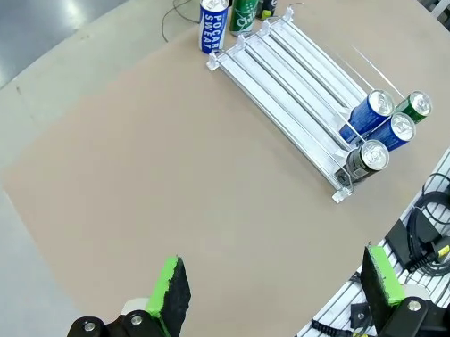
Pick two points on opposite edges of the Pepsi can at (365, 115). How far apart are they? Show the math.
Actual size: about 4.9 cm
Edges: (356, 106), (376, 126)
Apparent size = sqrt((376 - 356)^2 + (126 - 106)^2) = 28 px
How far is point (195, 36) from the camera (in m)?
0.653
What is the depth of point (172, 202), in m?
0.551
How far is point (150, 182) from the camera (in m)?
0.554
